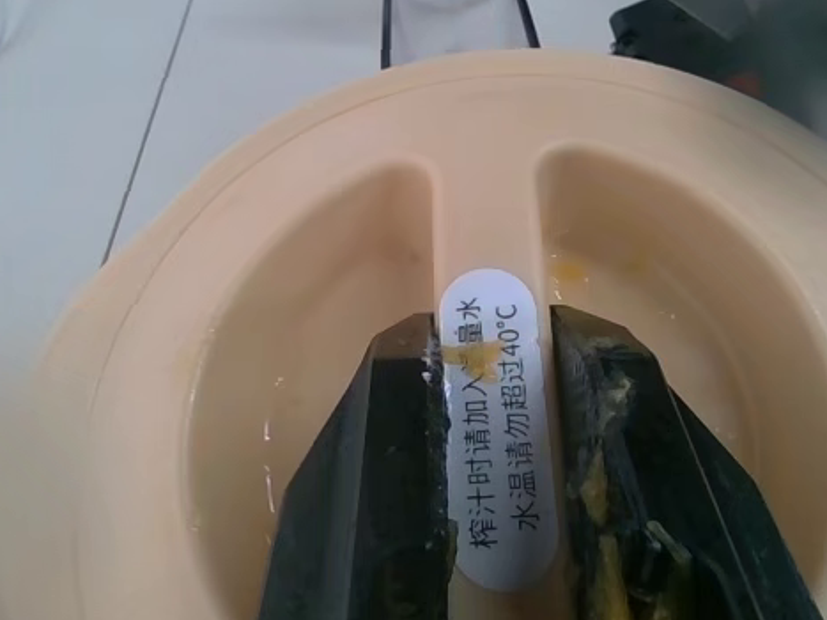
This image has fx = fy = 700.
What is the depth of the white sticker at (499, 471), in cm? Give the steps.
Real size ≈ 4.1 cm
Edge pixels: (480, 269), (511, 590)
Apparent size = sqrt((511 - 480)^2 + (590 - 269)^2) = 322 px
Distance = focal length * real size / apparent size = 700 * 4.1 / 322 = 8.9 cm
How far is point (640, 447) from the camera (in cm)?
6.7
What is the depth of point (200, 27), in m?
0.365
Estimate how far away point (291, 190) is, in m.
0.112
